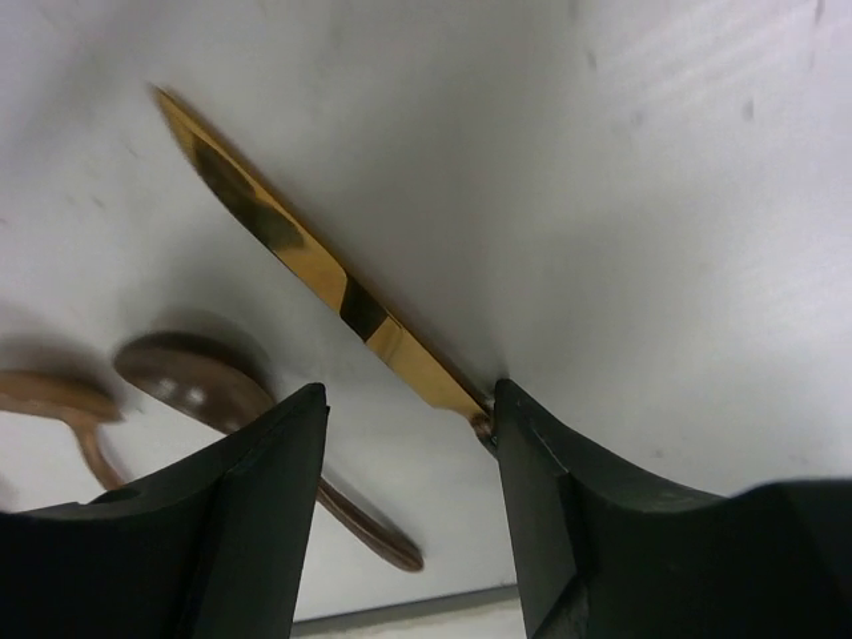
Looking at the image, how far left or right of the fingertips is the gold knife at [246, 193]? Answer in a sentence.
The left-right offset of the gold knife with respect to the end effector is 3.4 cm left.
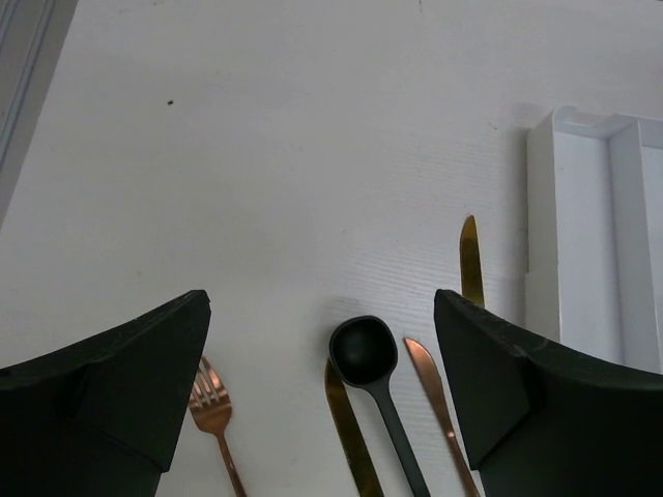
Looking at the image, how far left or right of the fingertips is the gold fork? Answer in a sentence.
The left-right offset of the gold fork with respect to the end effector is 7.9 cm left.
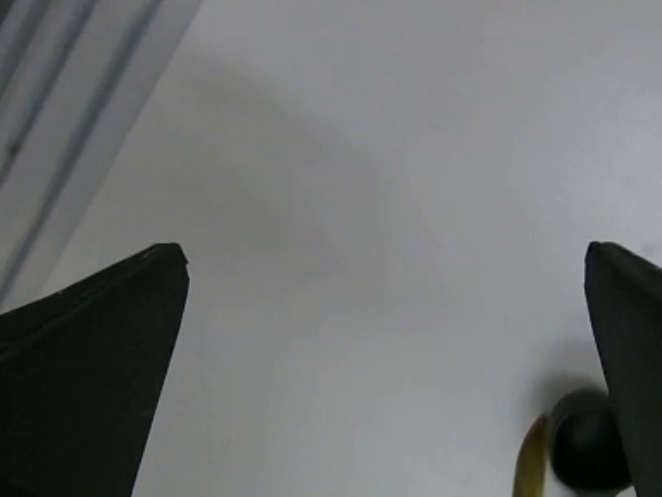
Looking at the image, how far left or right of the fingertips is the black spoon? Answer in a sentence.
The left-right offset of the black spoon with respect to the end effector is 9.2 cm right.
